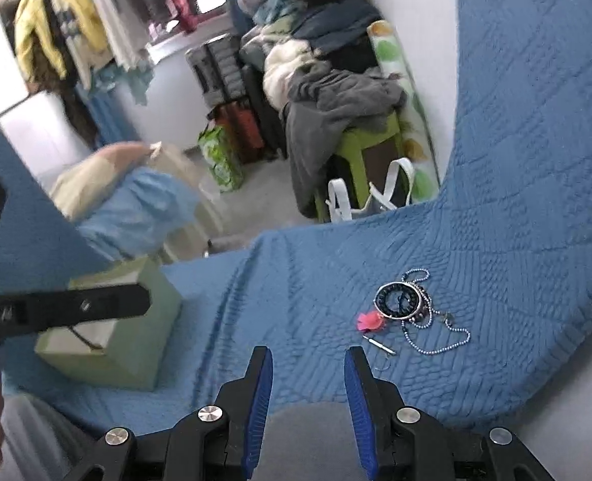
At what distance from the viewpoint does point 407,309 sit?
376 millimetres

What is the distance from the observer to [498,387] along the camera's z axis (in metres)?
0.259

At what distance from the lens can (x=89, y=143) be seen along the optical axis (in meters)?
1.609

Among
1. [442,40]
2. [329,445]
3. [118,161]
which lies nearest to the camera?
[329,445]

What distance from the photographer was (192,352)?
414mm

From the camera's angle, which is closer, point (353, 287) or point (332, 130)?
point (353, 287)

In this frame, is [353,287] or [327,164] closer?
[353,287]

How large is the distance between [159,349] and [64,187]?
1.742 feet

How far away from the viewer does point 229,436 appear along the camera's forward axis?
0.067 metres

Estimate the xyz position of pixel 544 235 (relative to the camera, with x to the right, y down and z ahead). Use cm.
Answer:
(21.8, -1.2, 21.0)

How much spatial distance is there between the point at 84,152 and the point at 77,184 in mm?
2148

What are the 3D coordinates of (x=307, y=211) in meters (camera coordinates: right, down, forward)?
(0.043, -0.108, 1.163)

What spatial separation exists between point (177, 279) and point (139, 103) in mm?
1677

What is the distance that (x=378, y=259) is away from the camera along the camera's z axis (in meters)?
0.463

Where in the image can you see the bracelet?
(400,301)

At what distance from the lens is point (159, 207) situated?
33.50 inches

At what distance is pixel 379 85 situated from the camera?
29.63 inches

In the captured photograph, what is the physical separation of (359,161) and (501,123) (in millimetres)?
572
